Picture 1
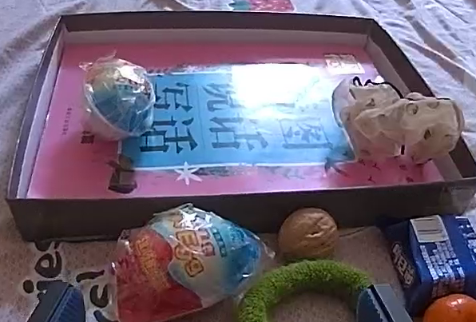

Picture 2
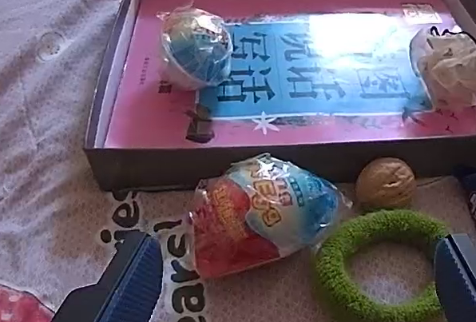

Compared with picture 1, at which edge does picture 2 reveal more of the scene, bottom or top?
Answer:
bottom
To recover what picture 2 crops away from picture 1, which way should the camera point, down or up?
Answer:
up
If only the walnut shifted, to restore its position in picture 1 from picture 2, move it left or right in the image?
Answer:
left
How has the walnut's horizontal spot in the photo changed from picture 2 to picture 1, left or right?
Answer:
left
